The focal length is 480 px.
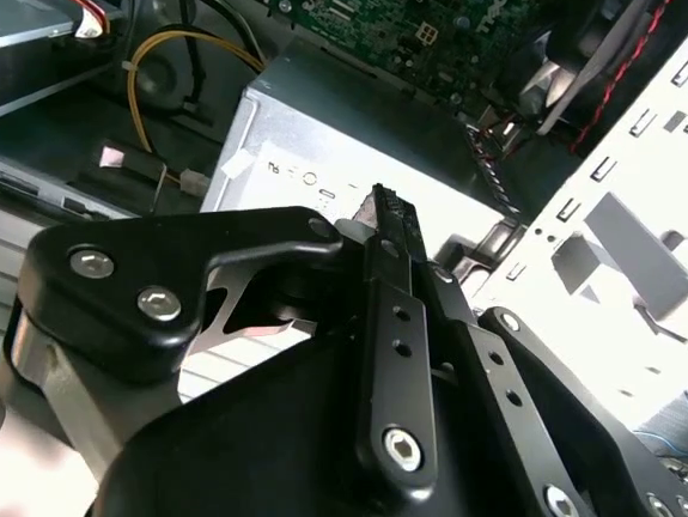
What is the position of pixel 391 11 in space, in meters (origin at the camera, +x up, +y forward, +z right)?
(0.160, 0.302, 0.031)

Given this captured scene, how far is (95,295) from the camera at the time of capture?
0.236ft

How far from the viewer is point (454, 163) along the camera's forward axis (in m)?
0.251

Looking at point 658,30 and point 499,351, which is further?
point 658,30

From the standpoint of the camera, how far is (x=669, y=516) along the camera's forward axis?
7.6cm

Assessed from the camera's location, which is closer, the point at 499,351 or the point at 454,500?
the point at 454,500

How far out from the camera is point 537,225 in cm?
21.0

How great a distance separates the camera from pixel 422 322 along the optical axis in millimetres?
97

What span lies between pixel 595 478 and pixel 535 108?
20.4 centimetres

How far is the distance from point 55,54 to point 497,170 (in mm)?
257

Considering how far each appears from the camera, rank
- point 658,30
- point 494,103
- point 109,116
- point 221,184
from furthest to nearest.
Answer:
1. point 109,116
2. point 494,103
3. point 221,184
4. point 658,30

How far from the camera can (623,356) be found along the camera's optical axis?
47.7 centimetres

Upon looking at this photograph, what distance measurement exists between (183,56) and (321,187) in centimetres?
19.1

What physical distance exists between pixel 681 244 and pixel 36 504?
574 millimetres

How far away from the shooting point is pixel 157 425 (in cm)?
6.3

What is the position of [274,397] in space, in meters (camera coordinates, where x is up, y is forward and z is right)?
(-0.022, 0.074, -0.011)

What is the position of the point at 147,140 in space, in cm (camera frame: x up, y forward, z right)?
(7.3, 29.2, -12.1)

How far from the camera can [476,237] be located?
0.229 m

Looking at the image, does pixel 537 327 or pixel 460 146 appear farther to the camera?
pixel 537 327

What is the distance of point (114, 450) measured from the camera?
6.6 cm

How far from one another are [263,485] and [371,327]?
0.035 metres

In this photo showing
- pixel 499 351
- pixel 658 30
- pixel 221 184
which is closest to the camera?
pixel 499 351

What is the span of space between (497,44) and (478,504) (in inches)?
12.18
